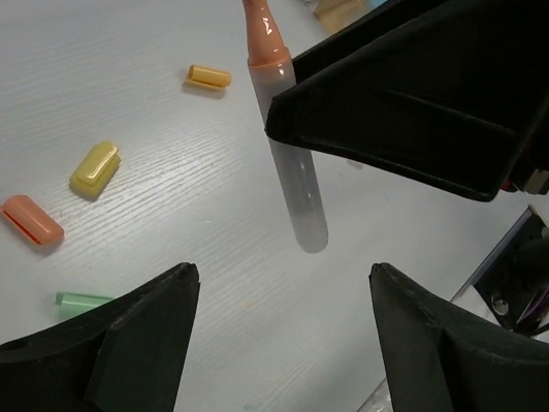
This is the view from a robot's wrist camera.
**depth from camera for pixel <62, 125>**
0.345 m from the camera.

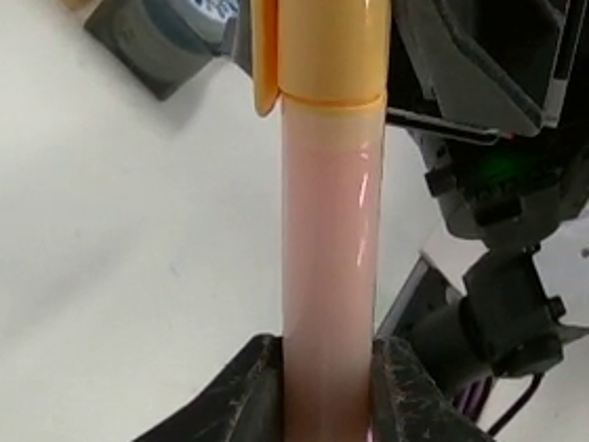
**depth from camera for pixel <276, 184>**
0.630 m from the camera.

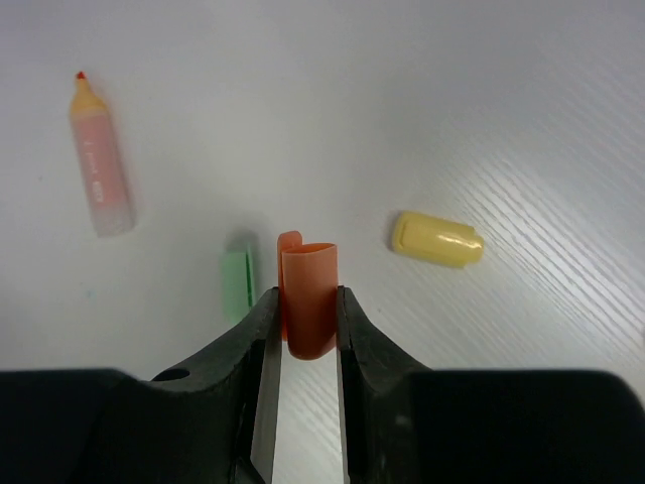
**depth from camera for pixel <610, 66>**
0.206 m from the camera.

